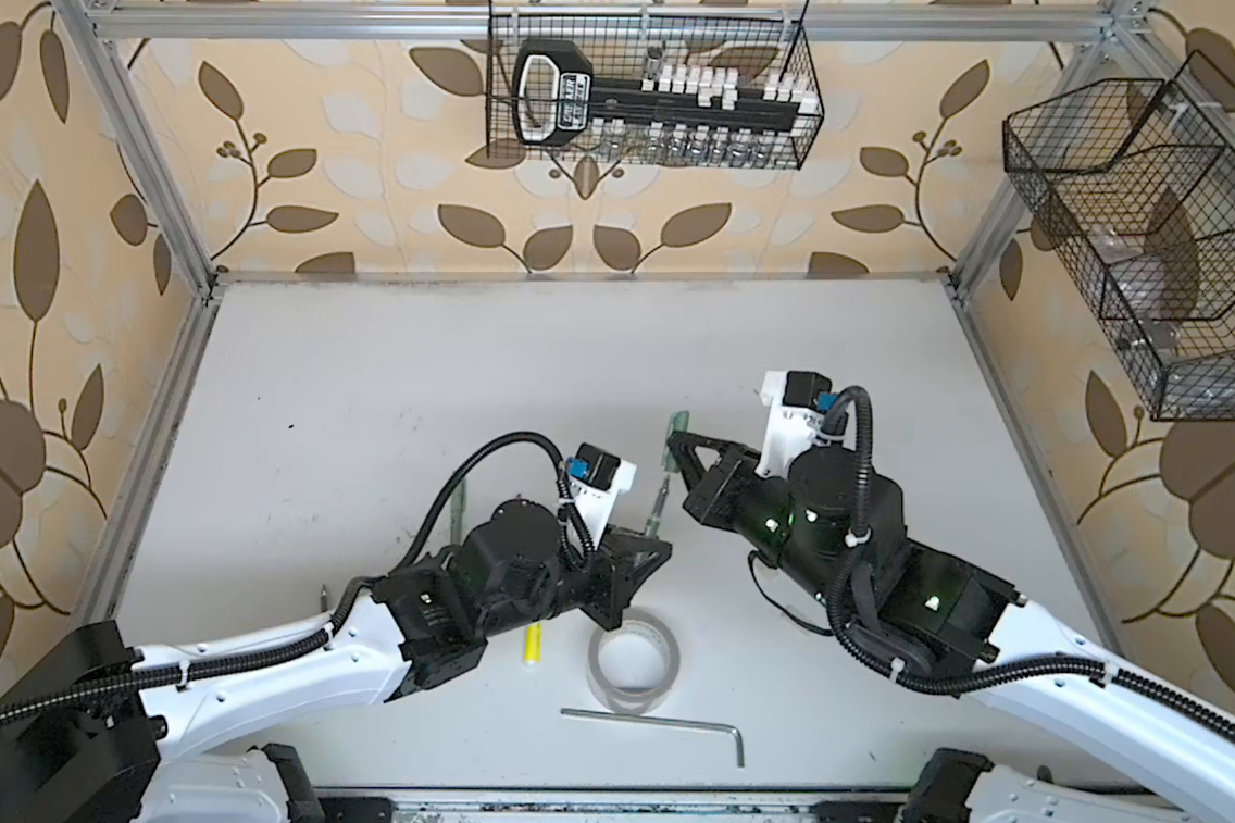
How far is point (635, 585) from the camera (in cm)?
71.3
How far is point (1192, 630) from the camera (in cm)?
83.7
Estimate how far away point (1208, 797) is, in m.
0.438
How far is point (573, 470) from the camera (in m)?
0.661
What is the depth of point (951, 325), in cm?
117.0
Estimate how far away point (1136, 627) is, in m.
0.916
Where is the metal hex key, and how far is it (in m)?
(661, 721), 0.827 m
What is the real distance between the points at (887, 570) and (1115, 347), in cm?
38.2
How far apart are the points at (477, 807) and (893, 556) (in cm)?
48.9
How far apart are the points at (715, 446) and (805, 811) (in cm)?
40.0
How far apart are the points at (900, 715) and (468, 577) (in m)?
0.521
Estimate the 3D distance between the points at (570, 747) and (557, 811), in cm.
6.0
